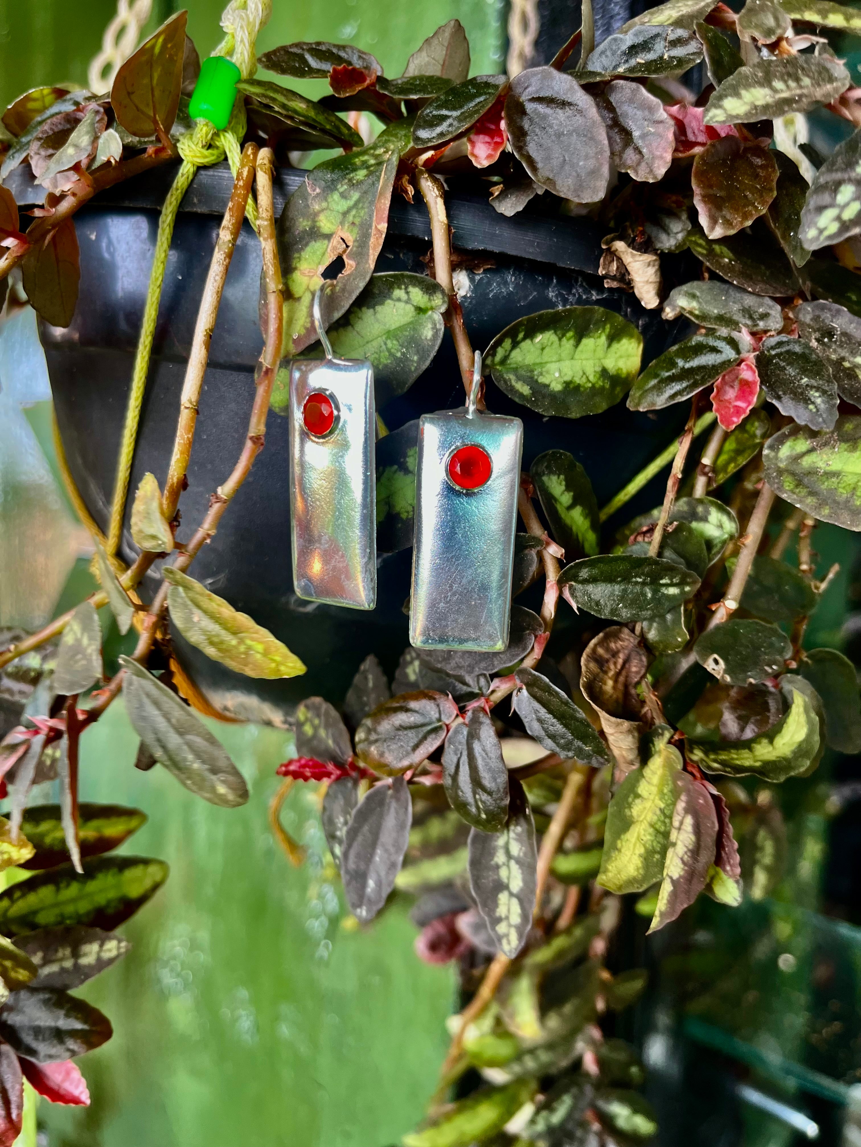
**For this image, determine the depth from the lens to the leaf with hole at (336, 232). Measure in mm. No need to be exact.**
About 181 mm.

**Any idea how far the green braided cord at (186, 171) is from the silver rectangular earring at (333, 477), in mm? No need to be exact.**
About 59 mm.

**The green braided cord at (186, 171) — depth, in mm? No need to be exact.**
About 188 mm.

